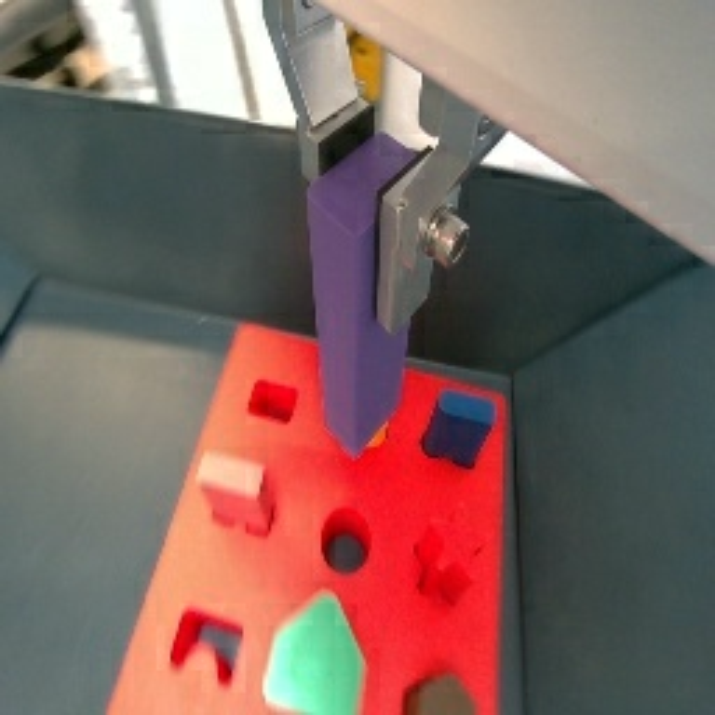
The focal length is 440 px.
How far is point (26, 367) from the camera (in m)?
0.410
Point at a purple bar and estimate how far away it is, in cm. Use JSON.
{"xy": [361, 364], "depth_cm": 16.3}
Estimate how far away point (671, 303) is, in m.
0.331
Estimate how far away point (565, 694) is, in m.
0.292
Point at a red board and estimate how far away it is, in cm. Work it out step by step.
Location: (236, 576)
Edge pixels: (174, 520), (500, 529)
Size in the image = sqrt((500 - 174)^2 + (529 - 520)^2) = 326 px
True size: about 23.4 cm
Distance from the camera = focal length * true size / size in the image = 440 * 23.4 / 326 = 31.6 cm
